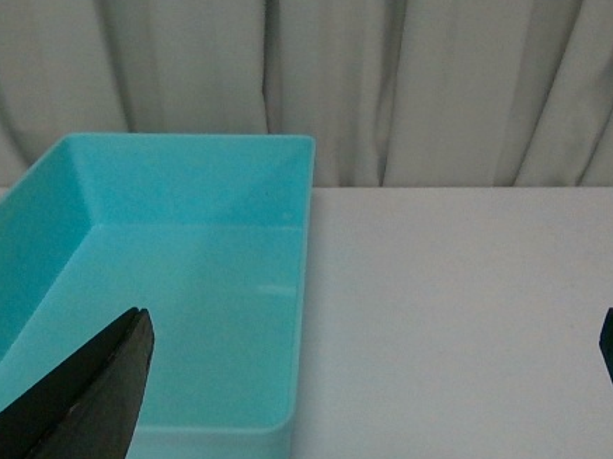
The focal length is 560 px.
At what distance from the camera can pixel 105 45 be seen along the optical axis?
522 millimetres

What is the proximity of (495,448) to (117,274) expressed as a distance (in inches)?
13.48

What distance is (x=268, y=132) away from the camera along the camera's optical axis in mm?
580

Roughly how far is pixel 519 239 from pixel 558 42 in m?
0.200

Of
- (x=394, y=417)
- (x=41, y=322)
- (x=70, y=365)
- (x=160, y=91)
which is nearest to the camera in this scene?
(x=70, y=365)

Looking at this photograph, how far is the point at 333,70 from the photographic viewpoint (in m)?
0.538

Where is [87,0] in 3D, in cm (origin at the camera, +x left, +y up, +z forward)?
(19.8, 20.7, 49.7)

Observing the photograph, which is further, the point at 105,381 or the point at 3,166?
the point at 3,166

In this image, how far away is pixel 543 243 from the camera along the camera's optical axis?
56.3 cm

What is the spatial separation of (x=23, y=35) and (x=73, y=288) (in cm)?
25.2

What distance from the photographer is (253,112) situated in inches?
22.15

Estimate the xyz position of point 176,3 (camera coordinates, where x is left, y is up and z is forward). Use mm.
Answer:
(121, 208, 506)

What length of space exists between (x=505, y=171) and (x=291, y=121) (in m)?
0.250

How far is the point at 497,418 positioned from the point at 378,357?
9.3 cm

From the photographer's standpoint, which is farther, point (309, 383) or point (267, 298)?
point (267, 298)

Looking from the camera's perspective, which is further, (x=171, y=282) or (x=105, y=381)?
(x=171, y=282)

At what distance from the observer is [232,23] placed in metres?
0.513

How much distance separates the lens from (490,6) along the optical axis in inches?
19.88

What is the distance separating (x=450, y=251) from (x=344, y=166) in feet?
0.477

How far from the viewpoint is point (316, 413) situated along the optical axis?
0.389 m

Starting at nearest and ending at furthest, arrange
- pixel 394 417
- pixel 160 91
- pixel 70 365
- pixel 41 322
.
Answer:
pixel 70 365 → pixel 394 417 → pixel 41 322 → pixel 160 91

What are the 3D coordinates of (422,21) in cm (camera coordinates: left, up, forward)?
(-10.7, 19.2, 50.3)

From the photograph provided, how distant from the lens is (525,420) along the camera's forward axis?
1.260ft
